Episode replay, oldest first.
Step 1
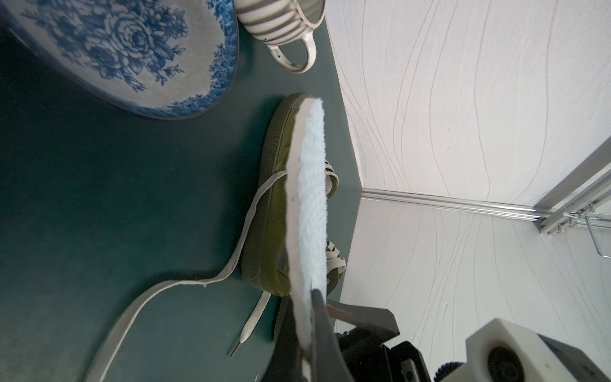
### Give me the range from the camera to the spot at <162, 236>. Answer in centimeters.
17 cm

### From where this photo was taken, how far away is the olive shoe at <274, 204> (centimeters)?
25 cm

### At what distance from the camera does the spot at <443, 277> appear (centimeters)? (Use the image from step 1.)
68 cm

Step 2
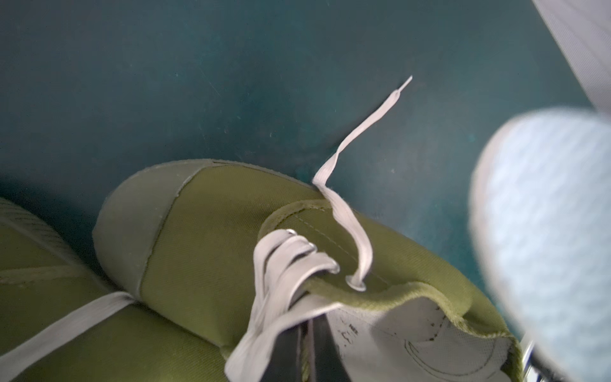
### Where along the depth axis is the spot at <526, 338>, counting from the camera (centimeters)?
26 cm

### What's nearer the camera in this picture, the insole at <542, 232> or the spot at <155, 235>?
the spot at <155, 235>

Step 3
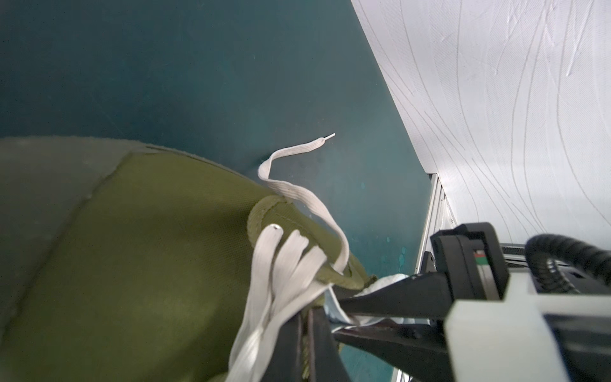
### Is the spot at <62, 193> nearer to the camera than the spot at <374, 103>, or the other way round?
the spot at <62, 193>

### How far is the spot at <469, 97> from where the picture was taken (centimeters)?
40 cm

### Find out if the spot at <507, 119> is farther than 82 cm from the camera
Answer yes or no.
no

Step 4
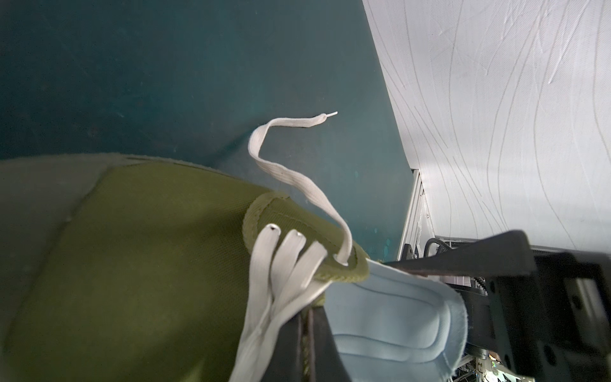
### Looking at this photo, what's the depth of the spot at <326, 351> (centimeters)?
6 cm

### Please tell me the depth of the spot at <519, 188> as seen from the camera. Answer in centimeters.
48 cm

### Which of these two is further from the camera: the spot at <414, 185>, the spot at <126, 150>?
the spot at <414, 185>

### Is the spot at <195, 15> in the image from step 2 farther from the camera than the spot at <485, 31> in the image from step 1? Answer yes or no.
no

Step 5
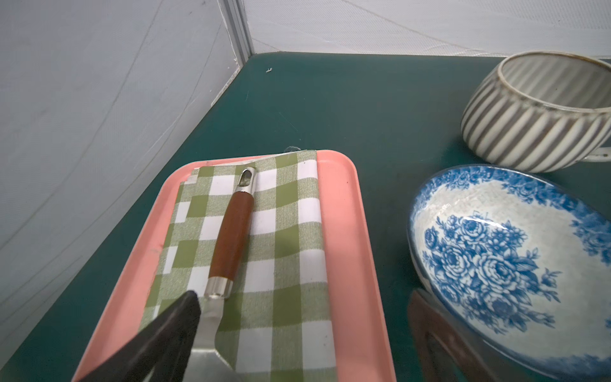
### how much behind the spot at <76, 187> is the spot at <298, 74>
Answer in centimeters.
15 cm

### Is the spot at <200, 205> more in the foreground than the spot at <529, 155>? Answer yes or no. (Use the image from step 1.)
yes

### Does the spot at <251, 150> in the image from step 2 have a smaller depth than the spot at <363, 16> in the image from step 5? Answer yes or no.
yes

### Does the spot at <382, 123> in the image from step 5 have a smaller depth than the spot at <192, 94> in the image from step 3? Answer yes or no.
no

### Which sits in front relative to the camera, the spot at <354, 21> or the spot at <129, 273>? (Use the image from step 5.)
the spot at <129, 273>

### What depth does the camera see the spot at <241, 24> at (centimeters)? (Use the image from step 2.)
17 cm

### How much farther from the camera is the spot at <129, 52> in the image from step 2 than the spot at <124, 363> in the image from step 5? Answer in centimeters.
9 cm

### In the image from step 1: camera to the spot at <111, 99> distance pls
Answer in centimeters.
10 cm

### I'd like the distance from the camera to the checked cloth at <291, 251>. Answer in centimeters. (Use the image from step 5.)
19 cm

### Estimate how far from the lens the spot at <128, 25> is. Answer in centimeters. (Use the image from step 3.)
14 cm

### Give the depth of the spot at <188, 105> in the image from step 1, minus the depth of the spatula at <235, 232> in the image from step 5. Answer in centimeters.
-6 cm

